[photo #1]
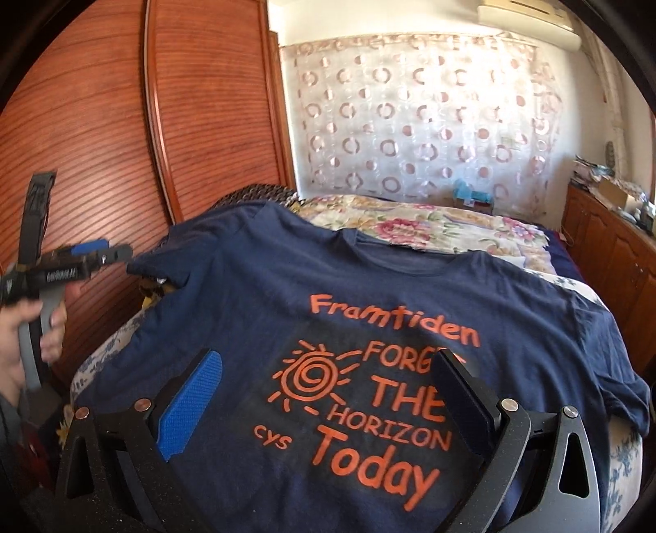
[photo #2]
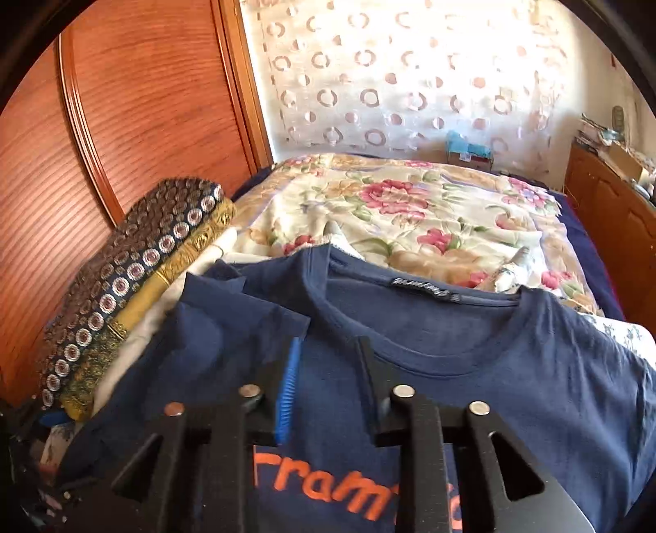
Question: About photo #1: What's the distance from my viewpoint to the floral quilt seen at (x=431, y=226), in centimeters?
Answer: Approx. 109.8 centimetres

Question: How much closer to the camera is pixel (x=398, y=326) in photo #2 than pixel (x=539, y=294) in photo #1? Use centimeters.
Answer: 5.4 centimetres

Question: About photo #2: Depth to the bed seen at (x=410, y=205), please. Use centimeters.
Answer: Approx. 79.9 centimetres

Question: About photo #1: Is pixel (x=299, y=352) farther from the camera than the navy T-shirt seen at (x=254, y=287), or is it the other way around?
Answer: The navy T-shirt seen at (x=254, y=287)

